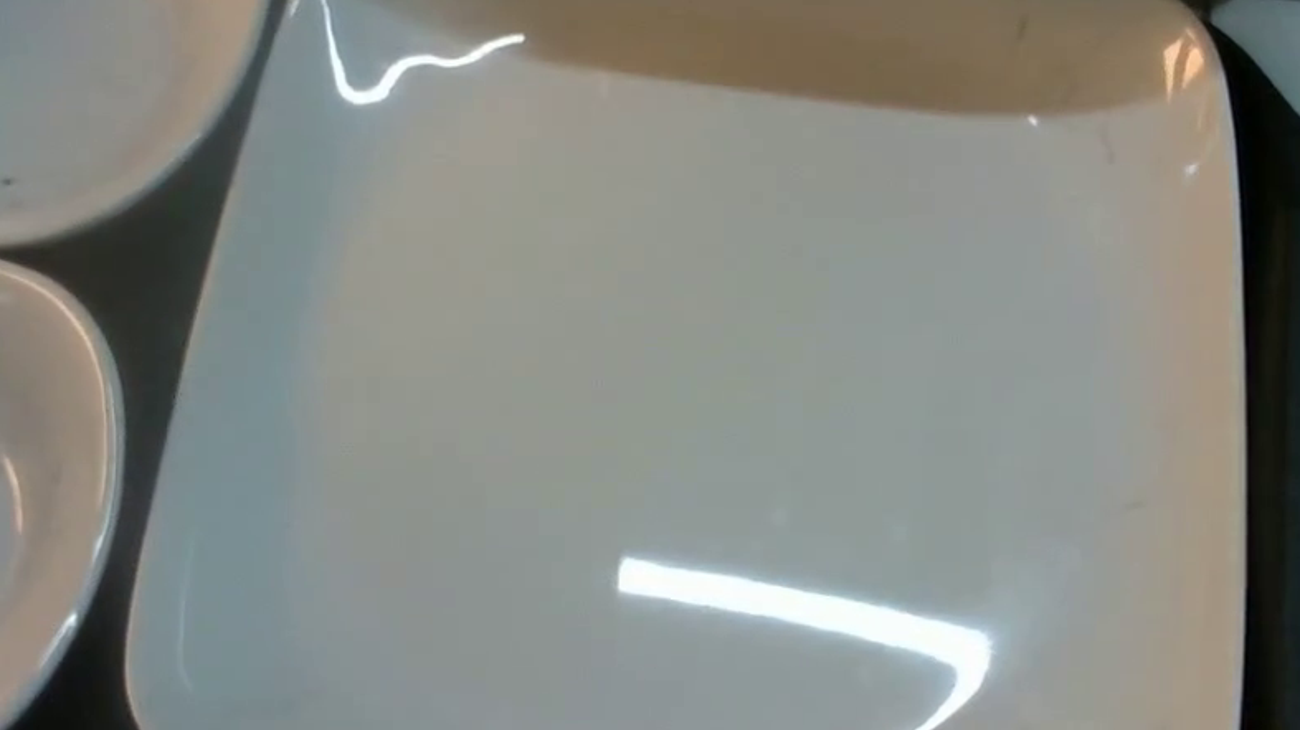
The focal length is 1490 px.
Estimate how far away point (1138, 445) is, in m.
0.359
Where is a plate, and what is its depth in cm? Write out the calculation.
Pixel: (696, 519)
Endpoints: (185, 362), (1243, 470)
Size in the image = √((1243 − 185)² + (470 − 362)²) = 1063 px
Real size ≈ 24.8 cm
Depth = focal length × real size / size in the image = 1490 × 24.8 / 1063 = 34.8 cm
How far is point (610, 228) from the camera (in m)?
0.377
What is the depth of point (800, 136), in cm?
38.7
